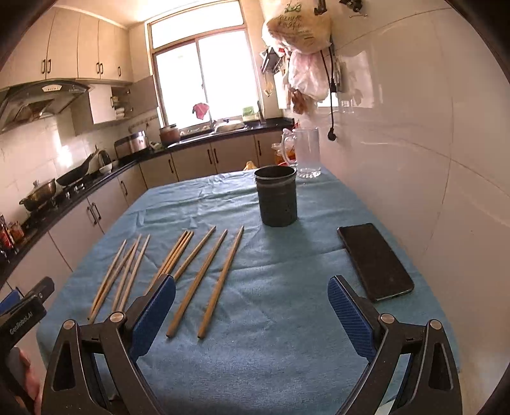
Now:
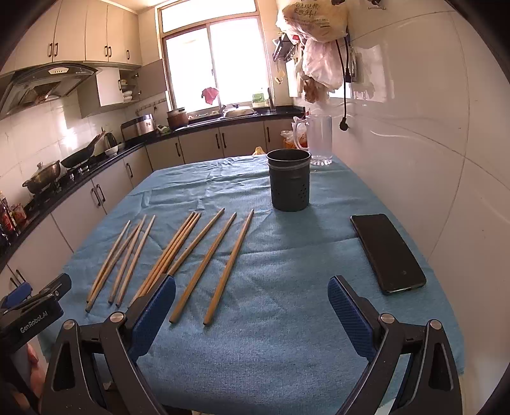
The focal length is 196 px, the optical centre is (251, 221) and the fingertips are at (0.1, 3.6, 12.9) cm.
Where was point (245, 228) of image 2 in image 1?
[236, 245]
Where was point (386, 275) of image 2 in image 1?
[373, 283]
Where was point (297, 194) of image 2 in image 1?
[284, 209]
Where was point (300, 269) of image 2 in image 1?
[288, 282]
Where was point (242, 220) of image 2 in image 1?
[233, 237]
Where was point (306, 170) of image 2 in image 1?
[293, 186]
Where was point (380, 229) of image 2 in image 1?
[367, 238]
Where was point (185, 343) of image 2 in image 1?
[181, 354]
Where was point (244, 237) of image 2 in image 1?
[234, 254]
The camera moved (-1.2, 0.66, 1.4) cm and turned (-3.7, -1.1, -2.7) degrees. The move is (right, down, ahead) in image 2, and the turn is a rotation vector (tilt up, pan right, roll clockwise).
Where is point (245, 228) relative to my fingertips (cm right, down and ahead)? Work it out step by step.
Same point in image 1: (236, 245)
Lens distortion: small
Corrected for the turn = (236, 245) rotated by (3.7, 1.1, 2.7) degrees = (239, 232)
Shift in x = 239 − 245 = -6 px, too small to triangulate
Depth by eye ≈ 32.8 cm
Right of the camera = (x − centre x) × depth ÷ focal length = (245 − 251) × 32.8 ÷ 196 = -1.0 cm
Down from the camera = (y − centre y) × depth ÷ focal length = (228 − 221) × 32.8 ÷ 196 = 1.2 cm
Offset = (right, down, depth) − fingertips = (-1.0, 1.2, 32.8) − (0.1, 3.6, 12.9) = (-1.1, -2.4, 19.9) cm
Would the fingertips close on that exact spot? no
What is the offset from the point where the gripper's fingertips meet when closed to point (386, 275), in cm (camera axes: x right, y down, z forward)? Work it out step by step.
Same point in image 1: (373, 283)
Lens distortion: too large to triangulate
Depth by eye ≈ 19.7 cm
Right of the camera ≈ 17.1 cm
Down from the camera ≈ 6.9 cm
Offset = (right, down, depth) − fingertips = (17.1, 6.9, 19.7) − (0.1, 3.6, 12.9) = (17.0, 3.3, 6.8) cm
Would the fingertips close on that exact spot? no
